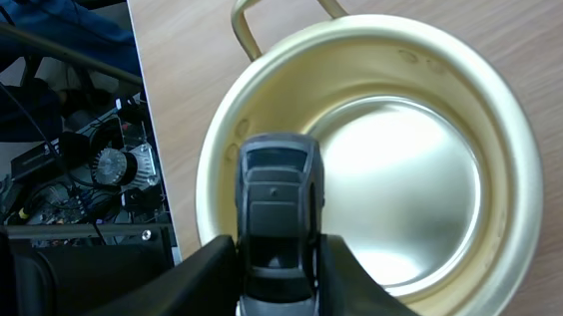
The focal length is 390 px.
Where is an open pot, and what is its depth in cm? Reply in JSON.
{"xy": [519, 172], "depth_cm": 15.1}
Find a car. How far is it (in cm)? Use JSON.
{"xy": [281, 191], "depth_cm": 10.5}
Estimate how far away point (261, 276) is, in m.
0.11
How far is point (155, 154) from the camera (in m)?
0.92
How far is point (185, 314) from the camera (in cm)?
7.6
